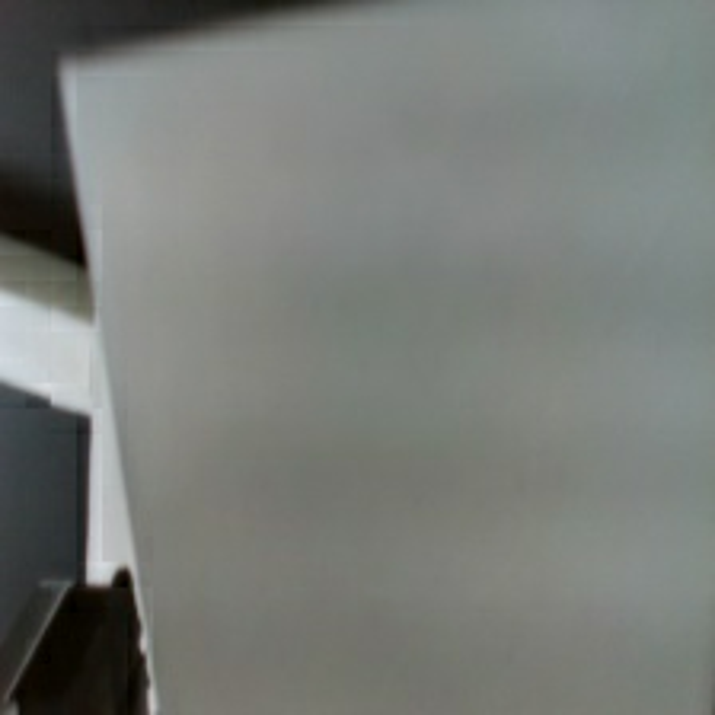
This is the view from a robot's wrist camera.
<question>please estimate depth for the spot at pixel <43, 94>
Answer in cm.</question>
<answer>19.9 centimetres</answer>
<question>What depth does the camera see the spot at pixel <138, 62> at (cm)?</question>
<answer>19.6 centimetres</answer>
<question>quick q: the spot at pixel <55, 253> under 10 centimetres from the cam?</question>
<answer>no</answer>
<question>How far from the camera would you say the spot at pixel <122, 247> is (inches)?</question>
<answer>6.1 inches</answer>
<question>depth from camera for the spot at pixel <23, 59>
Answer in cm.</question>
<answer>19.6 centimetres</answer>
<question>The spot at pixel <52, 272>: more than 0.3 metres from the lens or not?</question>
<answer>no</answer>
